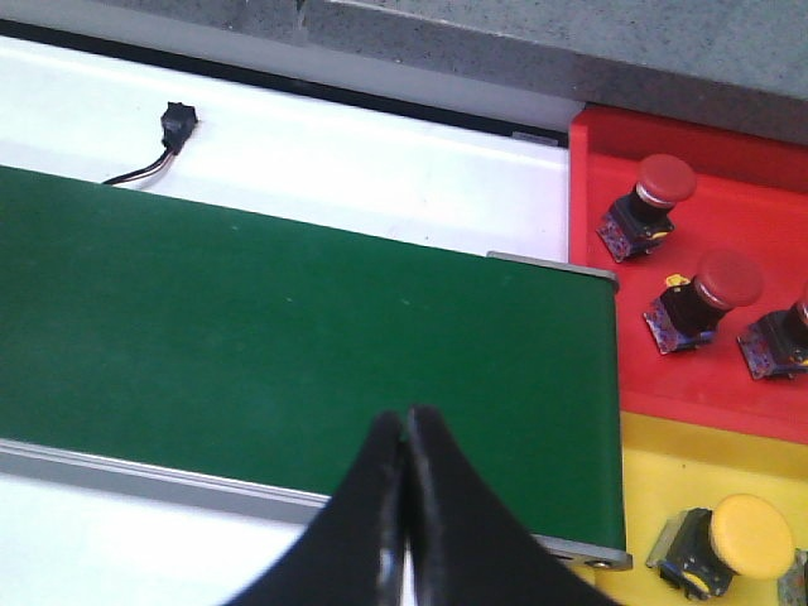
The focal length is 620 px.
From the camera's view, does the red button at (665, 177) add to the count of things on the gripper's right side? yes
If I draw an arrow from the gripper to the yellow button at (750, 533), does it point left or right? right
